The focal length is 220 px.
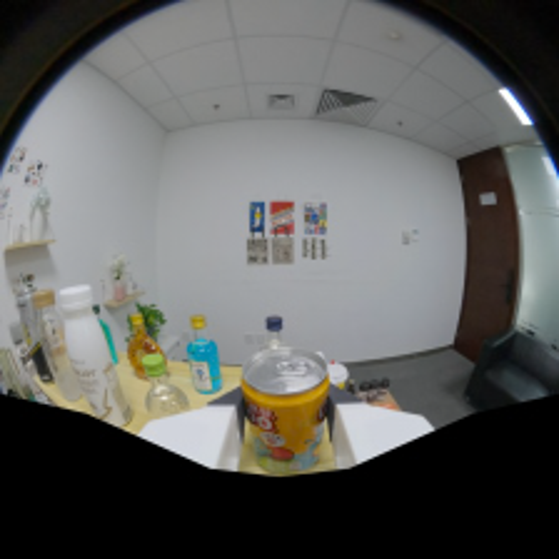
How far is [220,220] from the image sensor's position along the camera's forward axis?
73.54 inches

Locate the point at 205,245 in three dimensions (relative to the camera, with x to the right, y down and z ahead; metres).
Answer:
(-0.672, -0.322, 1.896)

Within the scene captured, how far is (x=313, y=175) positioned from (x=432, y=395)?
91.36 inches

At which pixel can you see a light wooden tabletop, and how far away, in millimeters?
(188,385), 246 millimeters

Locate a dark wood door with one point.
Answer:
[485,250]

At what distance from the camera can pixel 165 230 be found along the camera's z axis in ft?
6.105

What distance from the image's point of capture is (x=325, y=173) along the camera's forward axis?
182.8cm

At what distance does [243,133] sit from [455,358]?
137.93 inches

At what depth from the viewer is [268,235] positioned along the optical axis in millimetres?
1900

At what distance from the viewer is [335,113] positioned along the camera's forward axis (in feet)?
5.165

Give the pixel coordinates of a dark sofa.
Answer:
[512,368]

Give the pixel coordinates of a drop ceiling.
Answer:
[288,76]

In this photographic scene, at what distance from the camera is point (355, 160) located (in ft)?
5.944

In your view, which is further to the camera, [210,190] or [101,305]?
[210,190]

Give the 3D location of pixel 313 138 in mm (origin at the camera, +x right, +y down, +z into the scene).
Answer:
(326, -1386, 1771)

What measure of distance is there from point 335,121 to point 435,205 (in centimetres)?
143.5

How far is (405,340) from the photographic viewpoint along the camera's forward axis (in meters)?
2.103

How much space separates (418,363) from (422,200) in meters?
1.824

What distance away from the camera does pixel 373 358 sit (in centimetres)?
211.6

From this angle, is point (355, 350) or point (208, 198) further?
point (355, 350)

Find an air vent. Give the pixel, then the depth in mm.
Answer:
(343,103), 1364 mm

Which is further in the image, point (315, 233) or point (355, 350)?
point (355, 350)
